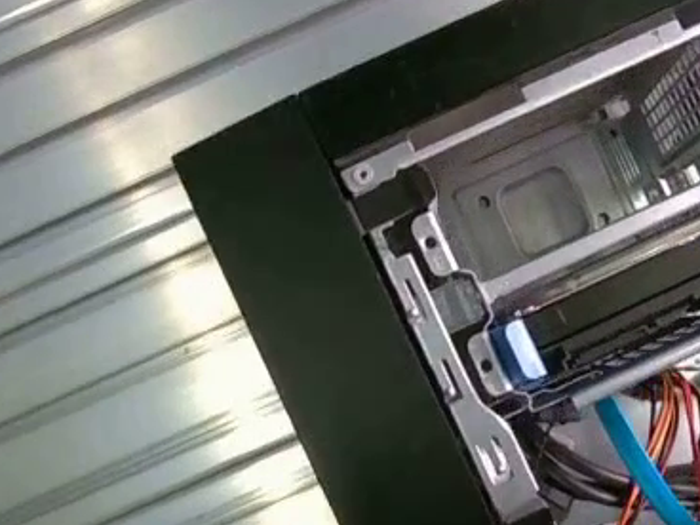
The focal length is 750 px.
the surface at (12,2) depth value (millimeters):
402
sensor-to-surface at (111,175) distance (millimeters):
390
less depth (the surface at (480,71) vs the surface at (293,63)):
surface at (480,71)
distance the surface at (166,240) to the surface at (293,63) (millimeters):
106
the surface at (166,240) camera distance (millimeters):
385
the surface at (48,227) → the surface at (183,449) length (millimeters):
128
